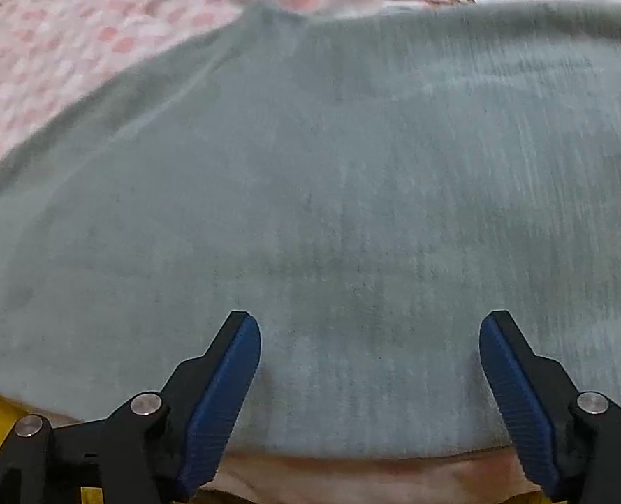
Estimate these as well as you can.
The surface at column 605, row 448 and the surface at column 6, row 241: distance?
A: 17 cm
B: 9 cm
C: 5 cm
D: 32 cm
D: 32 cm
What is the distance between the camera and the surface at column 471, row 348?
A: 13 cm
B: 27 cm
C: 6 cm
A: 13 cm
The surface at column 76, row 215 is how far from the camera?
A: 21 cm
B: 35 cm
A: 21 cm
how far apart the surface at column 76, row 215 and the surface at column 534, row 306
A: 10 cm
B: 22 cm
B: 22 cm
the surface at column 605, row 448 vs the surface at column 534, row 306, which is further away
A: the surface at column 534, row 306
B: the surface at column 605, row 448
A: the surface at column 534, row 306
